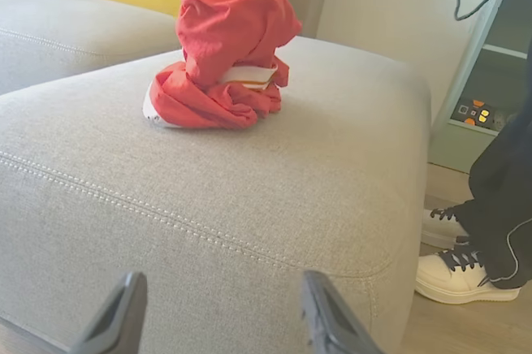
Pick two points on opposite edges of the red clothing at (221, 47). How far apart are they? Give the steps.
Real size: about 13.1 cm
Edges: (176, 33), (287, 68)
Apparent size = sqrt((287 - 176)^2 + (68 - 33)^2) = 116 px
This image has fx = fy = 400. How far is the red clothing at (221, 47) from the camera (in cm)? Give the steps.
Depth = focal length * real size / apparent size = 400 * 13.1 / 116 = 45.2 cm
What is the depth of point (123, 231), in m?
0.36
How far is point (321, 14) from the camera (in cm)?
145.9
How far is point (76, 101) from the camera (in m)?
0.47
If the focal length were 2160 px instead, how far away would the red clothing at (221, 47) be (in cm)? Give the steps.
Depth = focal length * real size / apparent size = 2160 * 13.1 / 116 = 243.9 cm
